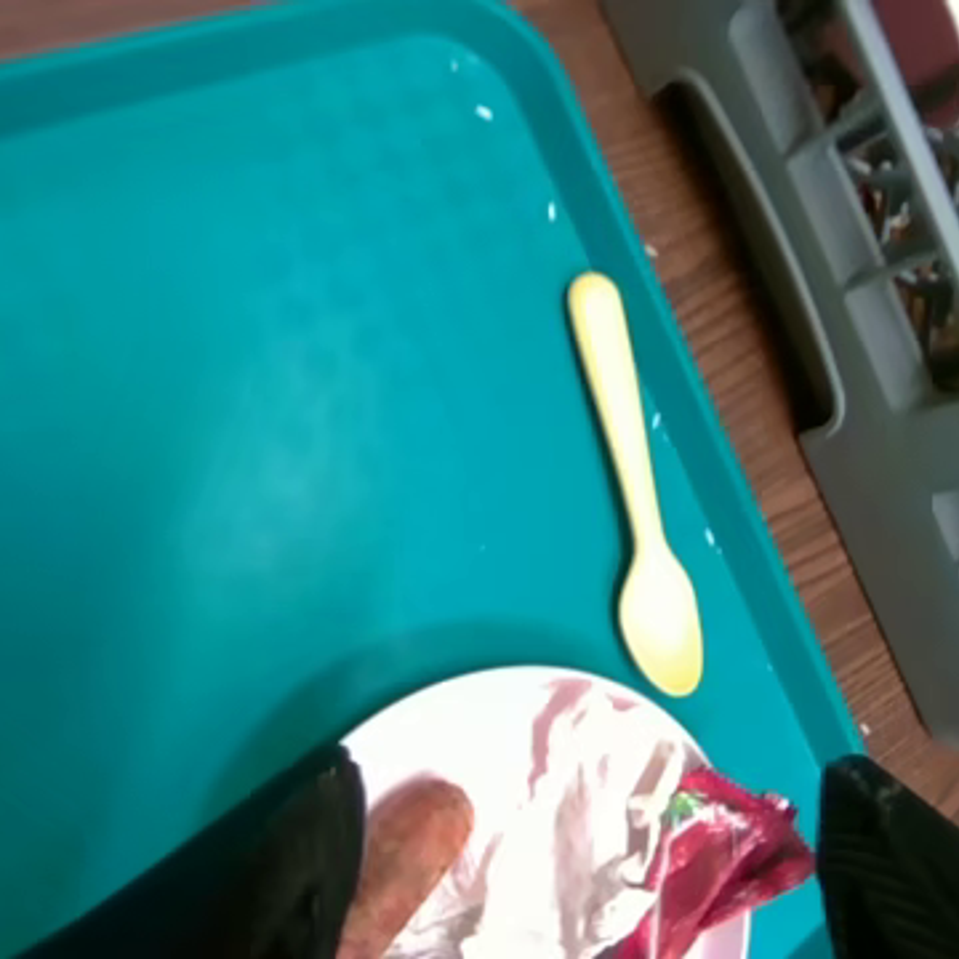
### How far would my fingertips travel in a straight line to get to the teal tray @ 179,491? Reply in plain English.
The gap between the jaw tips and the teal tray @ 179,491 is about 21.4 cm.

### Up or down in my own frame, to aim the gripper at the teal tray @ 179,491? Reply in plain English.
To aim directly at the teal tray @ 179,491, the end effector must shift, in its own frame, down.

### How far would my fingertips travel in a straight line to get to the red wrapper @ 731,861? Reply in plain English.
The gap between the jaw tips and the red wrapper @ 731,861 is about 22.2 cm.

